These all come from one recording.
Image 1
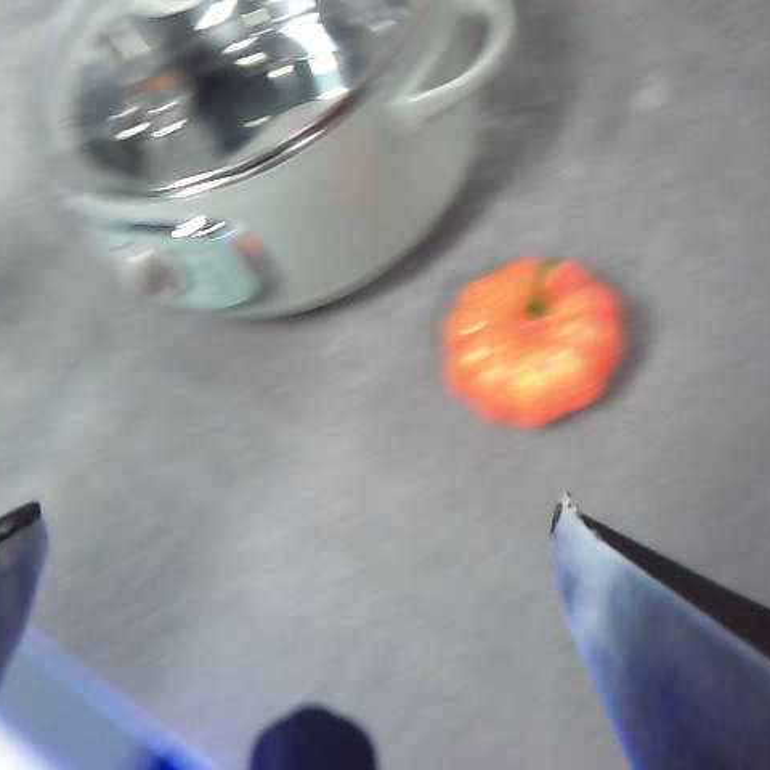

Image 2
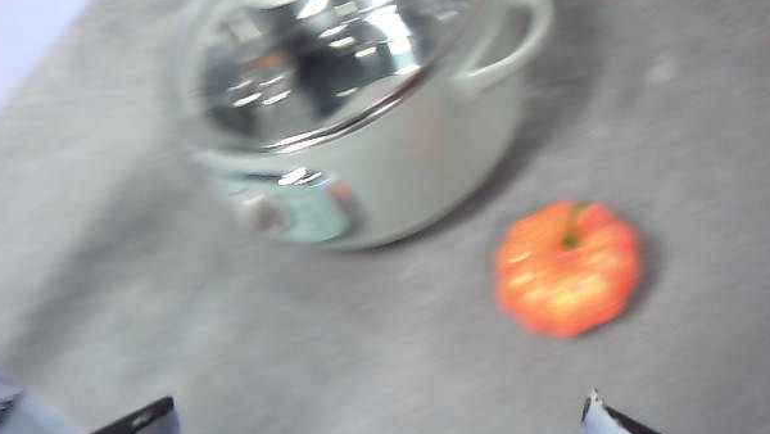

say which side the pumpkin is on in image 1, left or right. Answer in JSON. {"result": "right"}
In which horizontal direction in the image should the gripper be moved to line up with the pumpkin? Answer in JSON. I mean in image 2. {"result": "right"}
